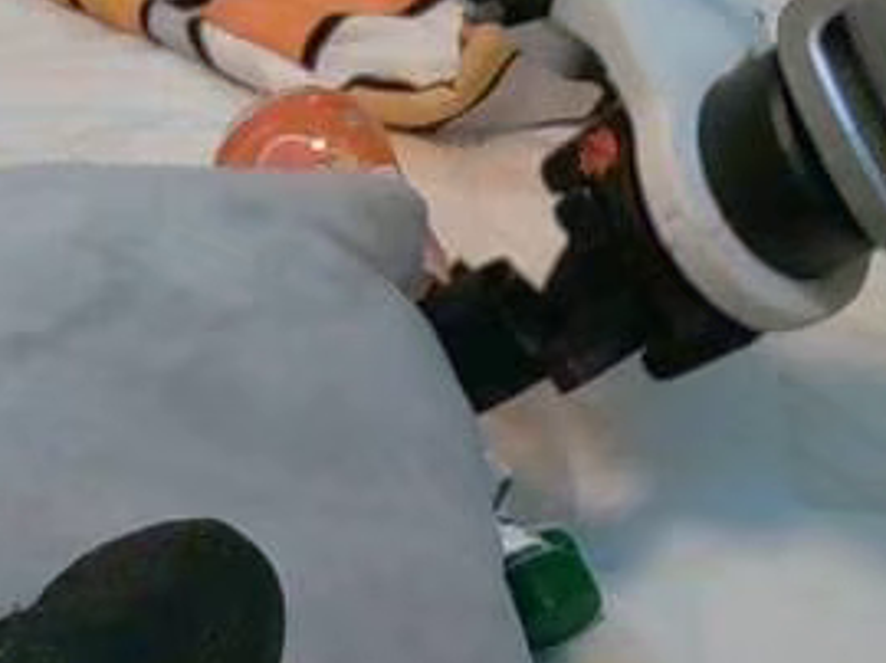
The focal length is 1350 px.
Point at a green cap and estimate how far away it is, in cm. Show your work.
Pixel: (556, 595)
Edges: (529, 547), (573, 635)
Size in pixels = √((573 - 529)² + (635 - 547)²) = 98 px
True size ≈ 2.6 cm
Distance = focal length · true size / size in pixels = 1350 · 2.6 / 98 = 35.8 cm
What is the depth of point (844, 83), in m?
0.251
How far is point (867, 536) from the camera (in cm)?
37.8
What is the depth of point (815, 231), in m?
0.267
